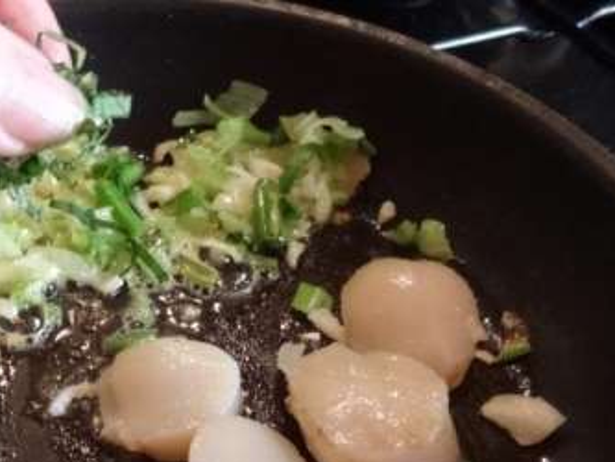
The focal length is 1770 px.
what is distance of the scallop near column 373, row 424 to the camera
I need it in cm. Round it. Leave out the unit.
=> 40
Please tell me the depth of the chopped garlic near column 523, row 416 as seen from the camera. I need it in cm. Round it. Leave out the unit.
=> 41
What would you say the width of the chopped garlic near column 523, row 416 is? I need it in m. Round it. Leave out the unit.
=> 0.01
